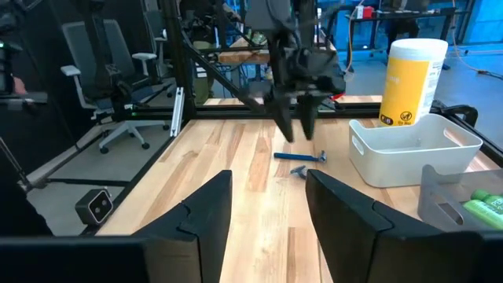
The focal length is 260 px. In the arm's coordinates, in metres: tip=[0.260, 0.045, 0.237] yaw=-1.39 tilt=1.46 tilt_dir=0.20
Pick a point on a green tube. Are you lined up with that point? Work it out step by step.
Green tube: at (479, 208)
Going straight down, the gripper lands: below the image
Error right in the image: about 0.298 m
Error up in the image: about 0.198 m
Image right, in the arm's axes = (cos(yaw), sin(yaw)) = (cos(-1.39), sin(-1.39)) = (0.180, -0.984)
Image up, in the arm's axes = (-sin(yaw), cos(yaw)) = (0.984, 0.180)
Move = error right * image right + error up * image up = 0.298 * (0.180, -0.984) + 0.198 * (0.984, 0.180) = (0.248, -0.258) m
Goal = tip + move = (0.260, 0.045) + (0.248, -0.258) = (0.508, -0.213) m
Length of the move = sqrt(0.248^2 + (-0.258)^2) = 0.358 m
Lined up (within 0.02 m)? 0.358 >= 0.02, so no
